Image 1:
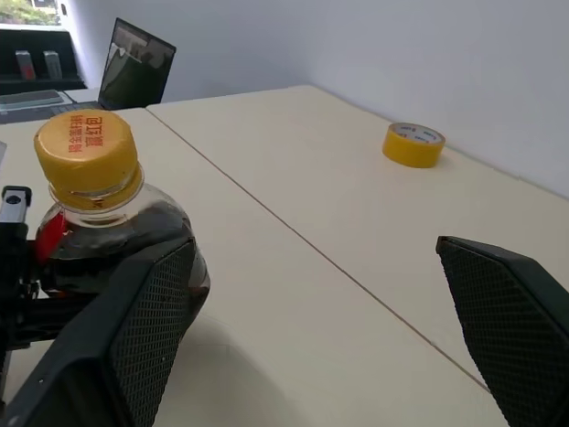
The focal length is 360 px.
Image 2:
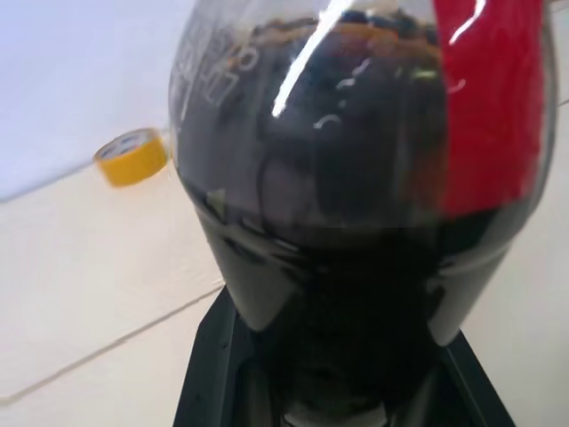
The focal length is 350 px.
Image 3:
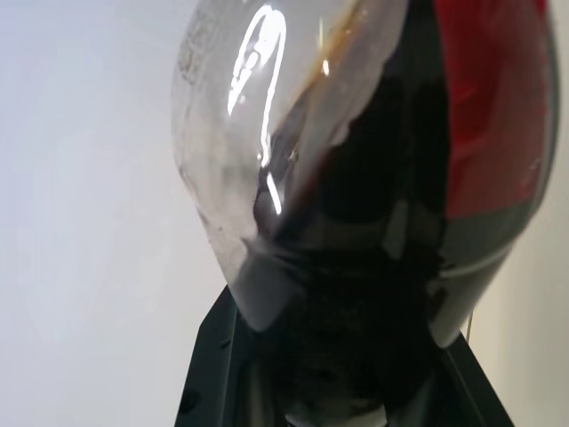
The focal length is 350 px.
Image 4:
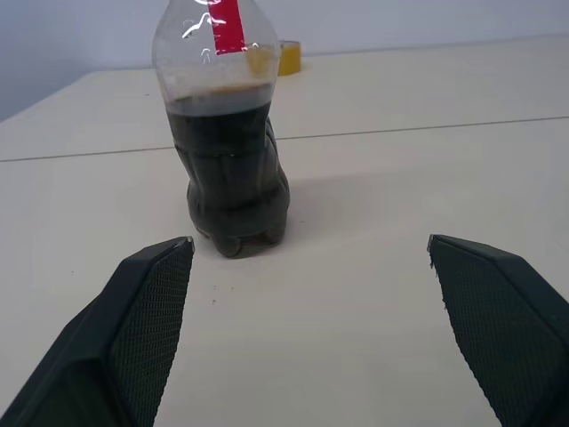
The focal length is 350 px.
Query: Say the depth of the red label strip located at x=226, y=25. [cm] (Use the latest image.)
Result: Around 15.1 centimeters
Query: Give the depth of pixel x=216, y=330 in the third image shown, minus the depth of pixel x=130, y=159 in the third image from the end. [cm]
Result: -34.5 centimeters
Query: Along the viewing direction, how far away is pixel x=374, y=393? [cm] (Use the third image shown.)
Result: Around 7.0 centimeters
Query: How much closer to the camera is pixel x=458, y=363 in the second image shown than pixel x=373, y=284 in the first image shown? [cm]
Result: 23.9 centimeters
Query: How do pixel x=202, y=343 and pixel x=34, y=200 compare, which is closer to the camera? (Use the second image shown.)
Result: Pixel x=202, y=343
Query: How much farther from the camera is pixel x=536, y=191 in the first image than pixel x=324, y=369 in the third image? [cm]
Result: 41.6 centimeters
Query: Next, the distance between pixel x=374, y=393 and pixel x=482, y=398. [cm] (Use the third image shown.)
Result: Around 2.0 centimeters
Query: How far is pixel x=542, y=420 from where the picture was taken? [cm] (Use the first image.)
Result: Around 6.5 centimeters
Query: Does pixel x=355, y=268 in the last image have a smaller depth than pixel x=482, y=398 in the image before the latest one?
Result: No
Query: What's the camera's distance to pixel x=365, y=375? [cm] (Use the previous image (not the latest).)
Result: Around 6.8 centimeters
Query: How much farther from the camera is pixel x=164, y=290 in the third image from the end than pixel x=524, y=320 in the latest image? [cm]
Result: 19.8 centimeters
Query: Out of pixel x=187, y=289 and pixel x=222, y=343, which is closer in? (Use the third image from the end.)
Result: Pixel x=222, y=343
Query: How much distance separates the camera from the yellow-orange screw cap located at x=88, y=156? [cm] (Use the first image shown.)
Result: Around 10.8 centimeters
